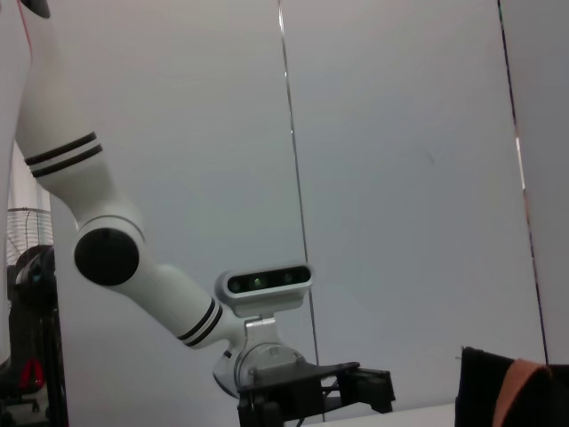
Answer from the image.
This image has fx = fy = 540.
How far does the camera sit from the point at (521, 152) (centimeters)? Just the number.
96
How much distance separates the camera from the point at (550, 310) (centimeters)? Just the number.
92
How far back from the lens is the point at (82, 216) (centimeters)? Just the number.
56
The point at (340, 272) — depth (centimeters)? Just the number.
91
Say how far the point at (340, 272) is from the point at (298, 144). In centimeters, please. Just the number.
23
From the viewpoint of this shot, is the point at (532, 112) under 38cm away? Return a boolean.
False
